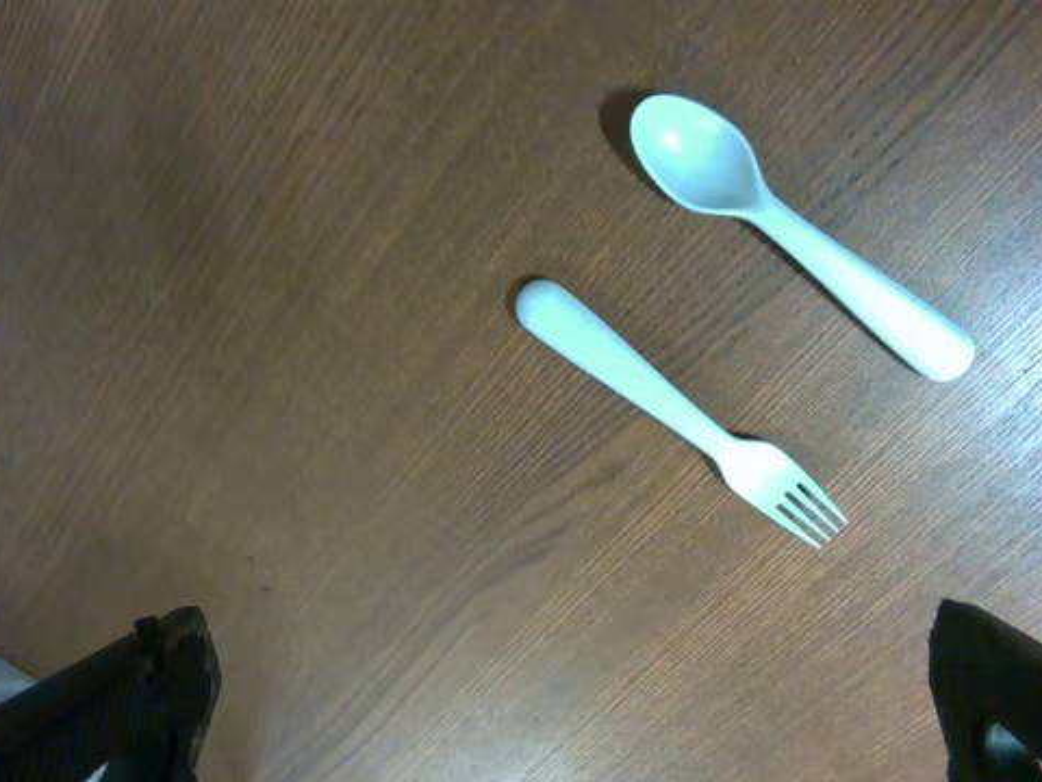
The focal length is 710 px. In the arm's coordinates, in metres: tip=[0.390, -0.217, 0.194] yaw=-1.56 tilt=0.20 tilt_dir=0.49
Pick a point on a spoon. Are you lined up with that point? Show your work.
Spoon: pixel (693, 148)
Where the gripper would land: (603, 355)
Offset right in the picture ≈ 0.032 m
Offset up in the picture ≈ 0.079 m
Picture right, in the arm's axes = (cos(yaw), sin(yaw)) = (cos(-1.56), sin(-1.56)) = (0.011, -1.000)
Picture up, in the arm's axes = (-sin(yaw), cos(yaw)) = (1.000, 0.011)
Move = offset right × picture right + offset up × picture up = 0.032 × (0.011, -1.000) + 0.079 × (1.000, 0.011) = (0.079, -0.031) m
Goal = tip + move = (0.390, -0.217) + (0.079, -0.031) = (0.469, -0.248) m
Distance to move = √(0.079² + (-0.031)²) = 0.085 m
Lined up (within 0.02 m)? 0.085 ≥ 0.02, so no
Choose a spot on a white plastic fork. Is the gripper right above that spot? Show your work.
White plastic fork: pixel (760, 470)
Where the gripper would land: (603, 355)
Offset right in the picture ≈ 0.065 m
Offset up in the picture ≈ -0.048 m
Picture right, in the arm's axes = (cos(yaw), sin(yaw)) = (cos(-1.56), sin(-1.56)) = (0.011, -1.000)
Picture up, in the arm's axes = (-sin(yaw), cos(yaw)) = (1.000, 0.011)
Move = offset right × picture right + offset up × picture up = 0.065 × (0.011, -1.000) + (-0.048) × (1.000, 0.011) = (-0.047, -0.066) m
Goal = tip + move = (0.390, -0.217) + (-0.047, -0.066) = (0.343, -0.283) m
Distance to move = √((-0.047)² + (-0.066)²) = 0.081 m
Lined up (within 0.02 m)? 0.081 ≥ 0.02, so no
